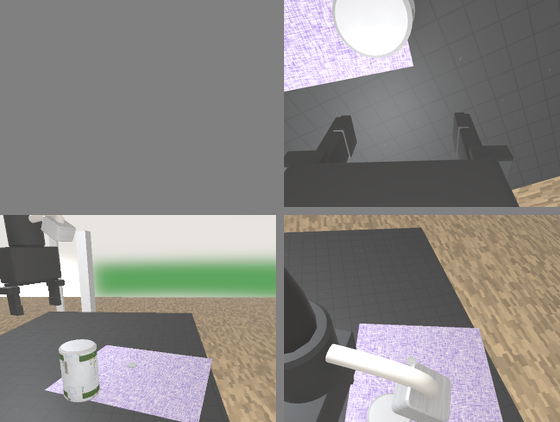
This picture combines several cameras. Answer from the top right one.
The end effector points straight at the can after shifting 2.9 cm to the left and 6.3 cm up.
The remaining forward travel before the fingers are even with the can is 7.4 cm.
